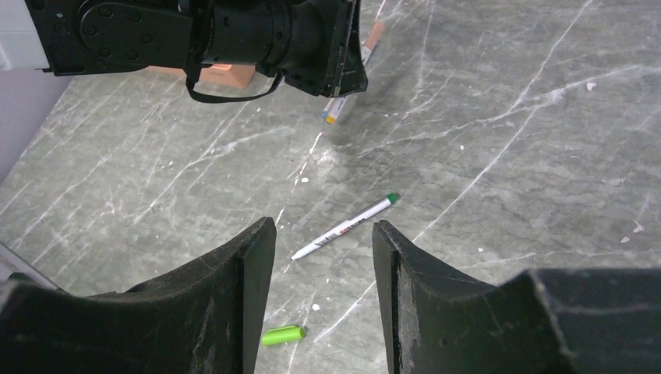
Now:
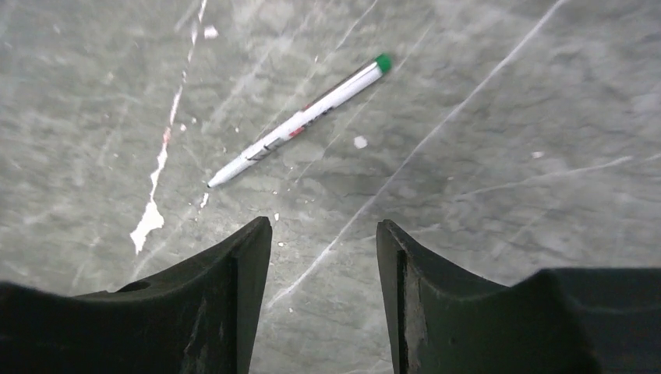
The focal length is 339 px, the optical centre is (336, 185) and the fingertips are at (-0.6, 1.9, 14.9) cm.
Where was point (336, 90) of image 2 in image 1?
[366, 210]
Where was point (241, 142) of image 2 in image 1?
[312, 236]
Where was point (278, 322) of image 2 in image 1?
[320, 354]
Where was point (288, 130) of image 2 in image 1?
[339, 229]
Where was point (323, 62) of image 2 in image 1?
[361, 196]
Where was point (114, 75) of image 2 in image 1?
[251, 198]
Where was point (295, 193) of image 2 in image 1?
[340, 267]
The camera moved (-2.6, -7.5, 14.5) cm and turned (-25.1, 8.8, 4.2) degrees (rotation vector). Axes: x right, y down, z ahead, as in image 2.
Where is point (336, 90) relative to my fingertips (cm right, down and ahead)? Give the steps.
Match in image 1: (366, 210)
Lens distortion: small
Corrected for the turn = (366, 210) rotated by (25.1, -8.8, -4.2) degrees = (309, 55)
Shift in y = 55 - 90 = -35 px
Pixels from centre = 55 - 185 = -130 px
Depth = (focal length · move down - pixels from centre · move ahead) / shift = (339 · (-7.5) - (-130) · 14.5) / (-35) = (-2542.5 - (-1885)) / (-35) = -657.5 / (-35) = 18.8 cm
Right of the camera = (x - centre x) · depth / focal length = (336 - 336) · 18.8 / 339 = 0.0 cm
Down from the camera = (y - centre y) · depth / focal length = (90 - 185) · 18.8 / 339 = -5.3 cm
Offset = (right, down, depth) - fingertips = (0.0, -5.3, 18.8) - (-0.6, 1.9, 14.9) = (0.6, -7.2, 3.9) cm
Is that point where the fingertips would close? no
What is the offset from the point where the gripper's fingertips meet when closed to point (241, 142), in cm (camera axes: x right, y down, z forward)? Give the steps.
Match in image 1: (312, 236)
Lens distortion: small
Corrected for the turn = (312, 236) rotated by (25.1, -8.8, -4.2) degrees = (255, 87)
Shift in y = 87 - 142 = -55 px
Pixels from centre = 87 - 185 = -98 px
Depth = (focal length · move down - pixels from centre · move ahead) / shift = (339 · (-7.5) - (-98) · 14.5) / (-55) = (-2542.5 - (-1421)) / (-55) = -1121.5 / (-55) = 20.4 cm
Right of the camera = (x - centre x) · depth / focal length = (241 - 336) · 20.4 / 339 = -5.7 cm
Down from the camera = (y - centre y) · depth / focal length = (142 - 185) · 20.4 / 339 = -2.6 cm
Offset = (right, down, depth) - fingertips = (-5.7, -2.6, 20.4) - (-0.6, 1.9, 14.9) = (-5.1, -4.5, 5.5) cm
Is that point where the fingertips would close? no
